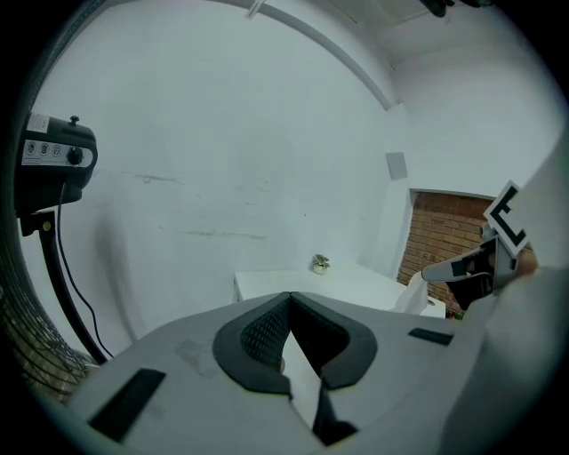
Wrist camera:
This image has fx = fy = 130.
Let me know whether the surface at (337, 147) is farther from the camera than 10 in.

Yes.

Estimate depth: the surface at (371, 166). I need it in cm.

Around 73.5 cm.

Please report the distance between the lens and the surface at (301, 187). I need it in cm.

Around 52.1 cm.

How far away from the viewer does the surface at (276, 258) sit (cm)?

Around 52.5 cm.

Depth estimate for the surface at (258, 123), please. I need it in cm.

Around 38.7 cm.

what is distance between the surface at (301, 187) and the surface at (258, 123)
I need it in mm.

Around 288 mm.

